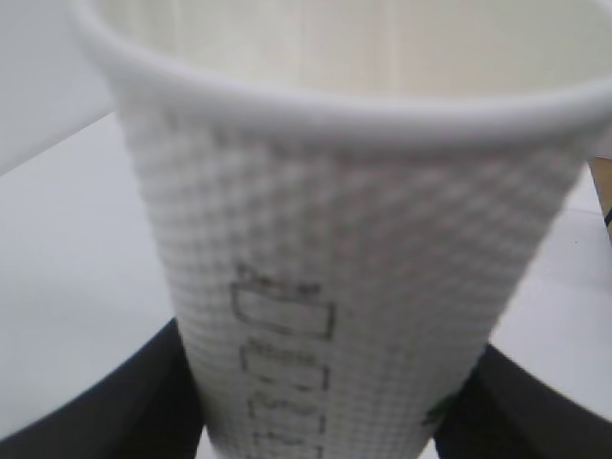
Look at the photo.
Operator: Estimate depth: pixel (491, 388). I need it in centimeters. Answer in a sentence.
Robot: Pixel (491, 388) is at a depth of 8 cm.
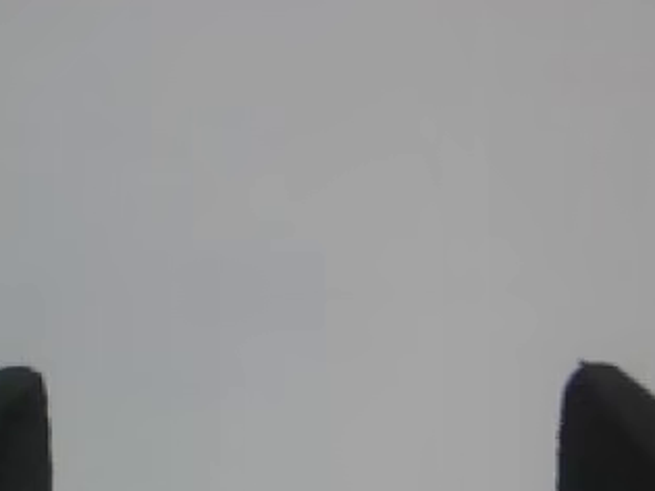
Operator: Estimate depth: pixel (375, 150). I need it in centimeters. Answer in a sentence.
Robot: Pixel (375, 150) is at a depth of 48 cm.
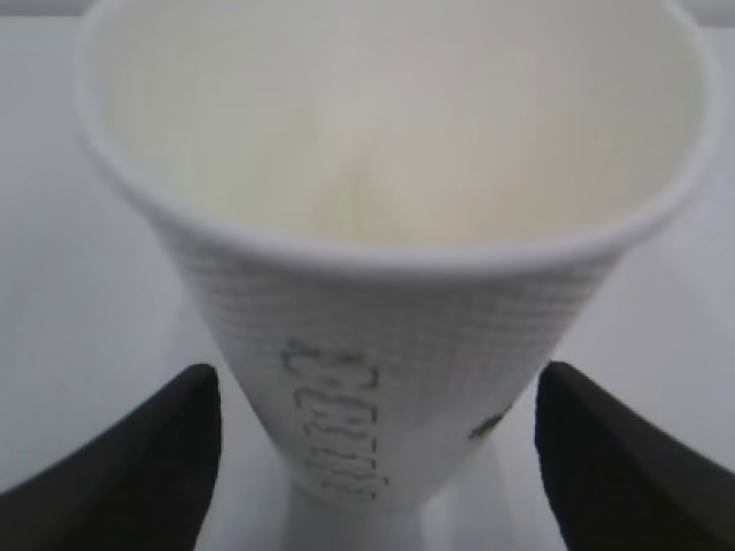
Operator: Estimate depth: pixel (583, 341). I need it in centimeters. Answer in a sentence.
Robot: Pixel (583, 341) is at a depth of 19 cm.
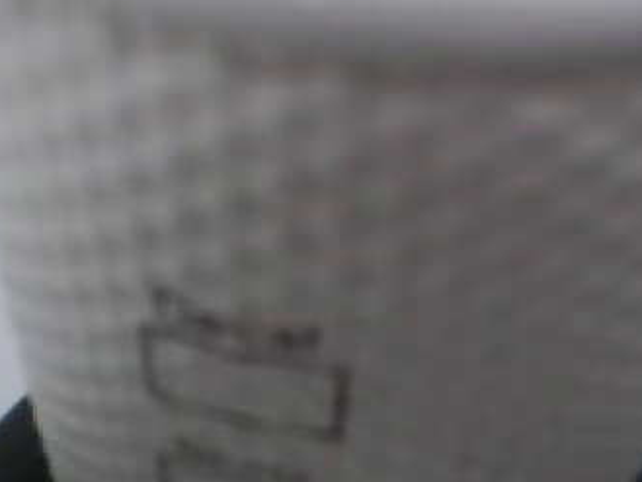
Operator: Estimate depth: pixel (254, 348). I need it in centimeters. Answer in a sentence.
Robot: Pixel (254, 348) is at a depth of 6 cm.
